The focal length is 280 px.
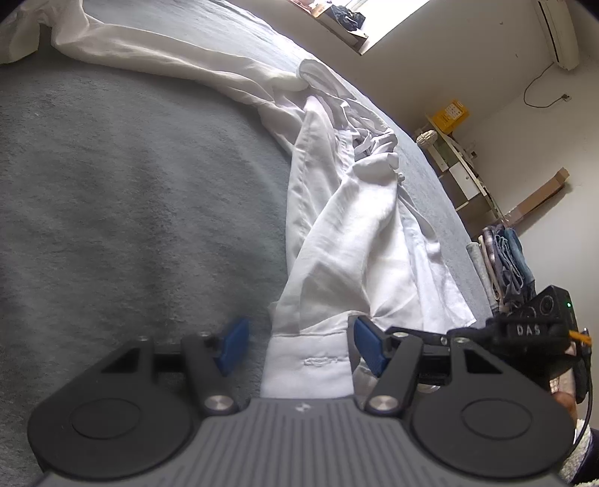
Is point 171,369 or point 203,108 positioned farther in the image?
point 203,108

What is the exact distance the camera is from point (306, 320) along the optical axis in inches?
6.38

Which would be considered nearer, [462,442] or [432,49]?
[462,442]

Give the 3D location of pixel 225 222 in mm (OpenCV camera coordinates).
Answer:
(-50, -21, 176)

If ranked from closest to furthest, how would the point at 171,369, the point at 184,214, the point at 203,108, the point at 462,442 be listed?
1. the point at 462,442
2. the point at 171,369
3. the point at 184,214
4. the point at 203,108

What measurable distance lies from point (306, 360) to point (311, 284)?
49 millimetres

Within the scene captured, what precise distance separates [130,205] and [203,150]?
82mm

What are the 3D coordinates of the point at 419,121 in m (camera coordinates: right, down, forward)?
(0.870, -0.983, 1.749)

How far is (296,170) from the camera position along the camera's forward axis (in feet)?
0.807

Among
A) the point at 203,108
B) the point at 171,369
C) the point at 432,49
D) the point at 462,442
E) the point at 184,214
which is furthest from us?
the point at 432,49

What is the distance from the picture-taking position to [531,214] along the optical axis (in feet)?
4.717

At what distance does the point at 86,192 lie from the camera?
115 millimetres

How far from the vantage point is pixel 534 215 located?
141.9cm

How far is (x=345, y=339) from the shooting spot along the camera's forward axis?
0.525ft

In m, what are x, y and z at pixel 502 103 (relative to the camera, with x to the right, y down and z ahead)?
(1.672, -1.253, 1.591)

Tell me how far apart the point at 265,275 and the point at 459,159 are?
5.855 ft

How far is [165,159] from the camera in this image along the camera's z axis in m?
0.164

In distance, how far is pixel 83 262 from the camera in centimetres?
10.2

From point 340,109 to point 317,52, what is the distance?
1.314m

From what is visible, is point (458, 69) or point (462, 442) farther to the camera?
point (458, 69)

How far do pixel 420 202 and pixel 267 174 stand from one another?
431mm

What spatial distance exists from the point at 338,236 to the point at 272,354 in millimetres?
114

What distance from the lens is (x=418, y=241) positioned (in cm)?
37.1
